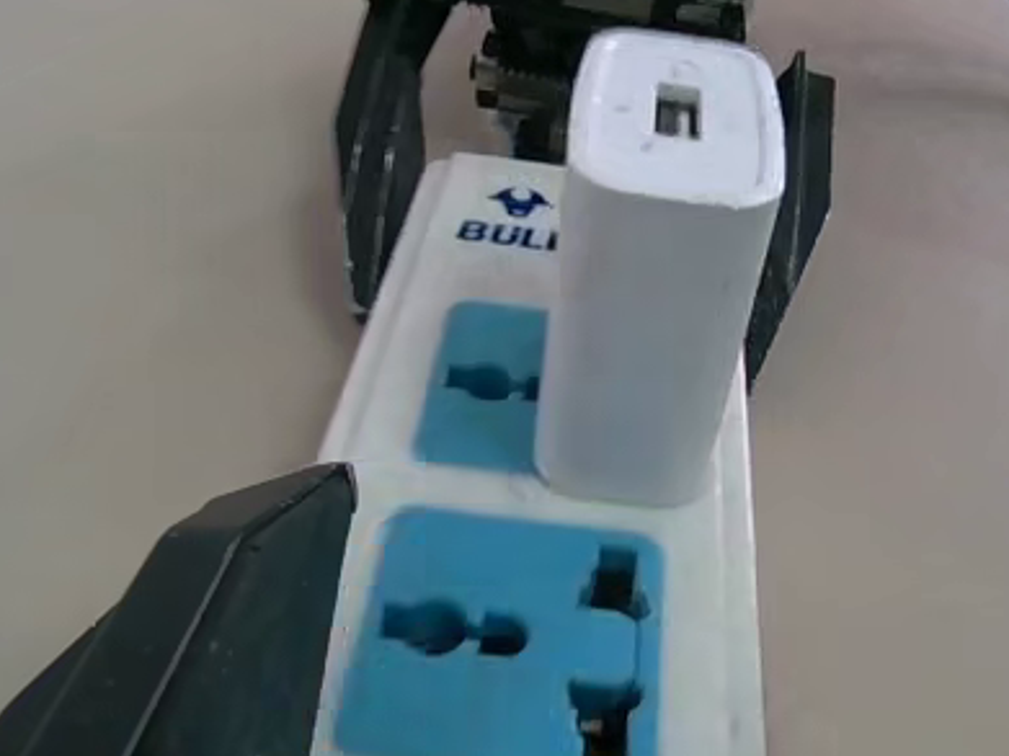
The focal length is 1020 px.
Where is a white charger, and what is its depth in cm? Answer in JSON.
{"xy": [674, 187], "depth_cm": 10.6}
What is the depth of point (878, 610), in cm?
15.9
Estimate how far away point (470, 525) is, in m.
0.127
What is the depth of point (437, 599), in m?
0.120
